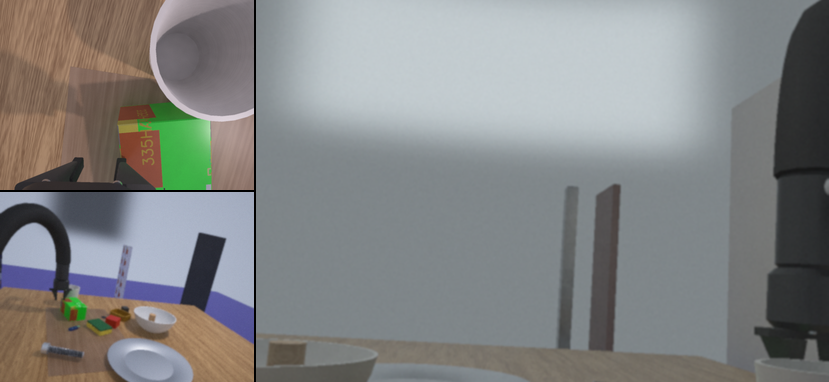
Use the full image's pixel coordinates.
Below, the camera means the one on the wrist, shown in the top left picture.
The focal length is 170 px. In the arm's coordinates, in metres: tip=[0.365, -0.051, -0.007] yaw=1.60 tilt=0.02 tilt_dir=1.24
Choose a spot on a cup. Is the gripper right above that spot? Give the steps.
Cup: pixel (206, 57)
Going straight down, the gripper lands at: (108, 132)
Gap right in the image ≈ 0.095 m
Gap up in the image ≈ 0.081 m
Image right, in the arm's axes = (cos(yaw), sin(yaw)) = (cos(1.60), sin(1.60)) = (-0.029, 1.000)
Image up, in the arm's axes = (-sin(yaw), cos(yaw)) = (-1.000, -0.029)
Move = gap right × image right + gap up × image up = 0.095 × (-0.029, 1.000) + 0.081 × (-1.000, -0.029) = (-0.084, 0.093) m
Goal = tip + move = (0.365, -0.051) + (-0.084, 0.093) = (0.281, 0.042) m
Distance to move = √((-0.084)² + 0.093²) = 0.125 m
Lined up (within 0.02 m)? 0.125 ≥ 0.02, so no
